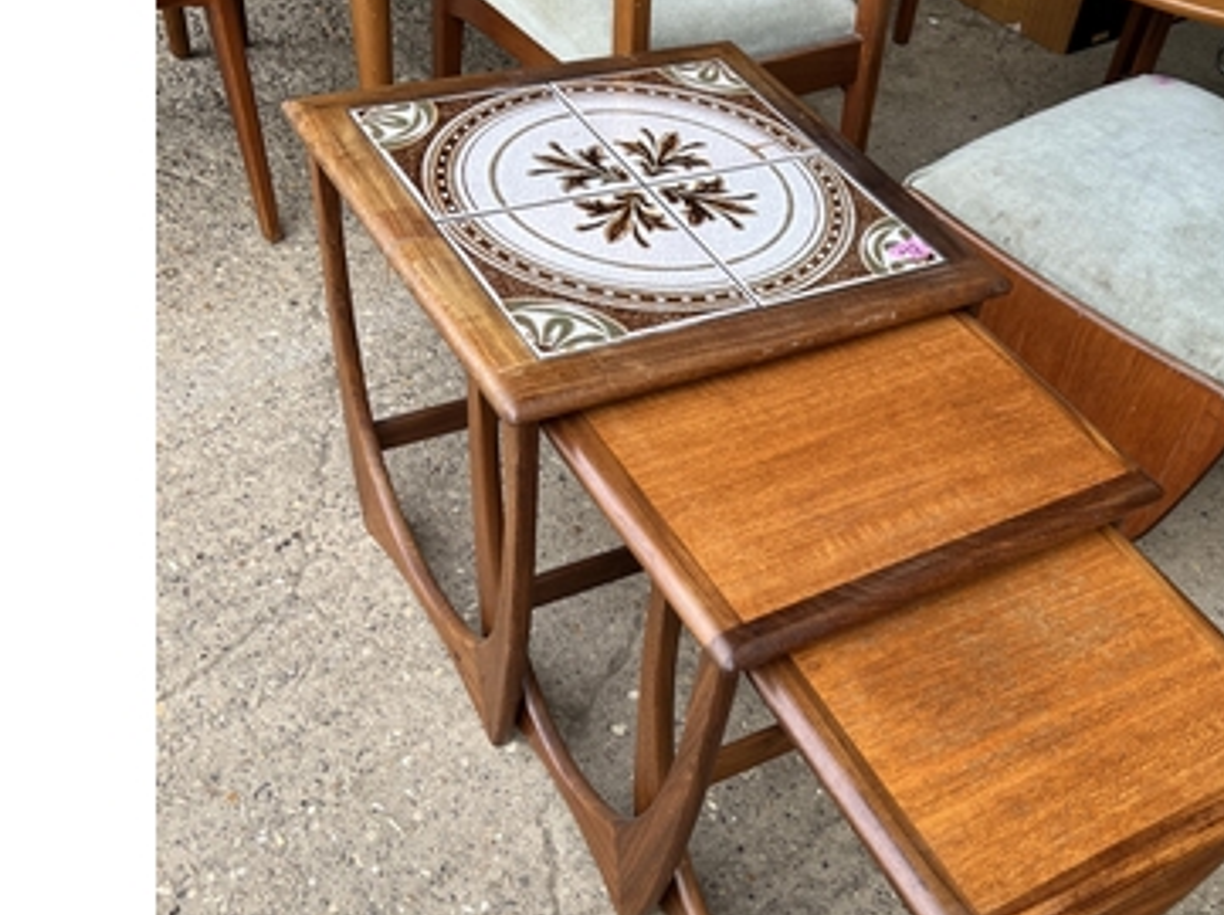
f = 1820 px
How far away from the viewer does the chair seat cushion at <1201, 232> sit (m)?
1.78
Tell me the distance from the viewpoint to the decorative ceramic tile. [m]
1.45
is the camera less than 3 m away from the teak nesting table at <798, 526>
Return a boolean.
true
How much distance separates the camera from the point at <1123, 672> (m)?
1.25
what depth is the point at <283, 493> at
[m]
1.88
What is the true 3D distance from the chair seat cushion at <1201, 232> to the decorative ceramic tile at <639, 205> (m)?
0.62
